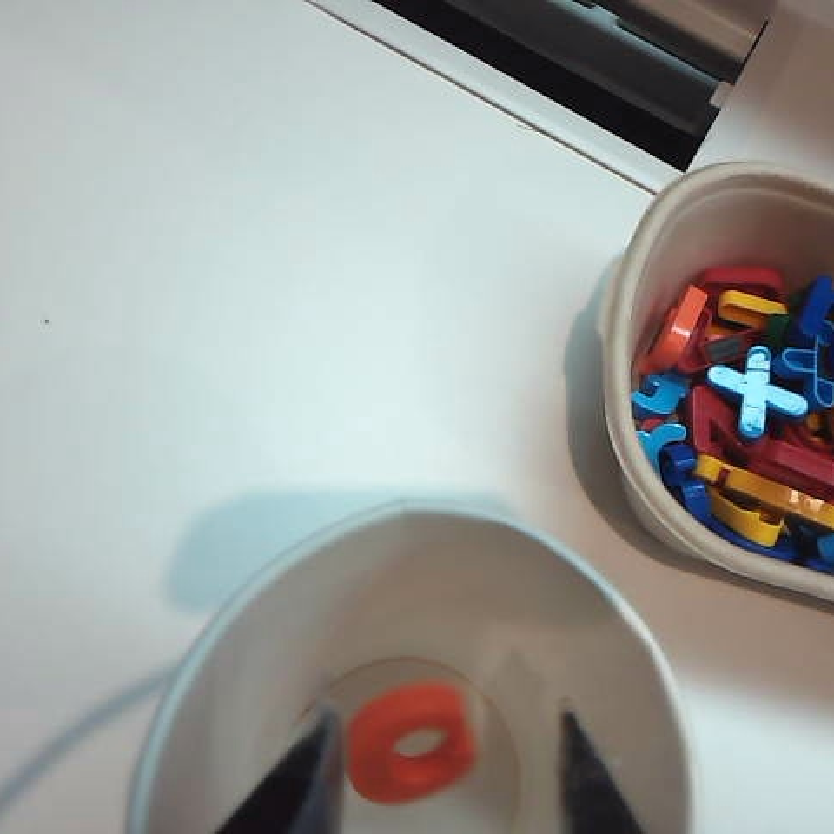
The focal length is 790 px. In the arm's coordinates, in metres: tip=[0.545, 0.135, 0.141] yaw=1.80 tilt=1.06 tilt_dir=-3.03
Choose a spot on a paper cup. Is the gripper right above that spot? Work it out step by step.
Paper cup: pixel (270, 600)
Spot straight below the gripper: (396, 775)
Offset right in the image ≈ -0.024 m
Offset up in the image ≈ 0.017 m
Image right, in the arm's axes = (cos(yaw), sin(yaw)) = (cos(1.80), sin(1.80)) = (-0.227, 0.974)
Image up, in the arm's axes = (-sin(yaw), cos(yaw)) = (-0.974, -0.227)
Move = offset right × image right + offset up × image up = -0.024 × (-0.227, 0.974) + 0.017 × (-0.974, -0.227) = (-0.011, -0.027) m
Goal = tip + move = (0.545, 0.135) + (-0.011, -0.027) = (0.534, 0.108) m
Distance to move = √((-0.011)² + (-0.027)²) = 0.029 m
Lined up (within 0.02 m)? 0.029 ≥ 0.02, so no
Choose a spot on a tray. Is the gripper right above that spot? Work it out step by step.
Tray: pixel (624, 388)
Spot straight below the gripper: (396, 775)
Offset right in the image ≈ 0.041 m
Offset up in the image ≈ 0.077 m
Image right, in the arm's axes = (cos(yaw), sin(yaw)) = (cos(1.80), sin(1.80)) = (-0.227, 0.974)
Image up, in the arm's axes = (-sin(yaw), cos(yaw)) = (-0.974, -0.227)
Move = offset right × image right + offset up × image up = 0.041 × (-0.227, 0.974) + 0.077 × (-0.974, -0.227) = (-0.084, 0.022) m
Goal = tip + move = (0.545, 0.135) + (-0.084, 0.022) = (0.461, 0.157) m
Distance to move = √((-0.084)² + 0.022²) = 0.087 m
Lined up (within 0.02 m)? 0.087 ≥ 0.02, so no
